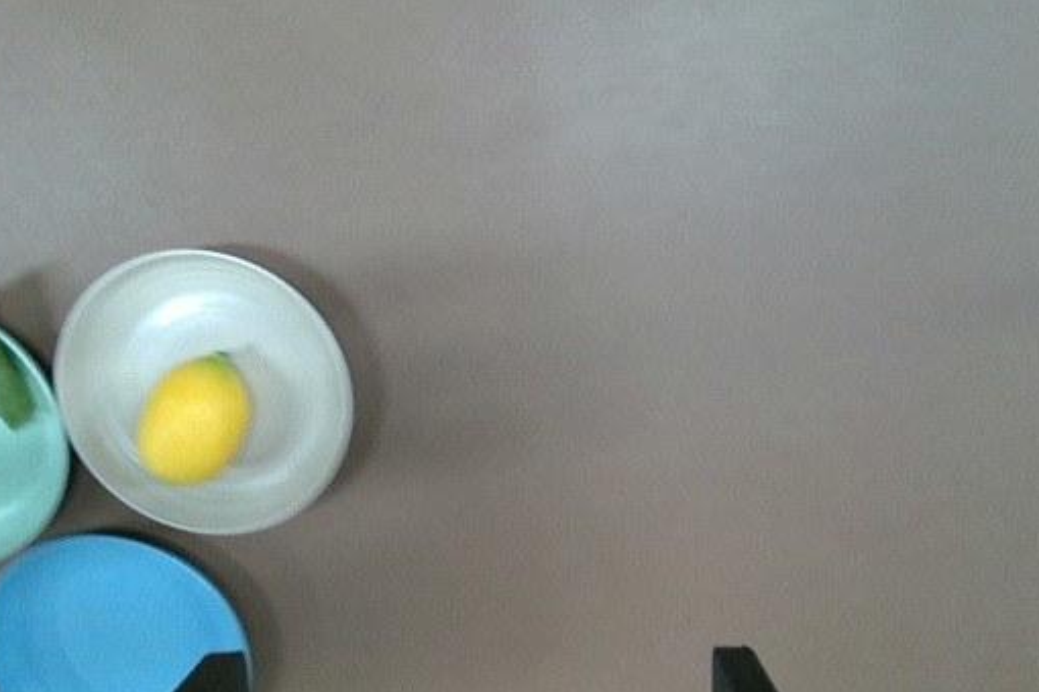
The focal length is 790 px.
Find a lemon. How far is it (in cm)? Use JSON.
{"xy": [196, 416], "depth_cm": 48.8}
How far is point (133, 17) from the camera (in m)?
0.492
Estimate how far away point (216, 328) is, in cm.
53.4
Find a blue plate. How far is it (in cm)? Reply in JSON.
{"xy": [96, 623], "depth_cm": 59.0}
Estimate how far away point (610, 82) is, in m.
0.495
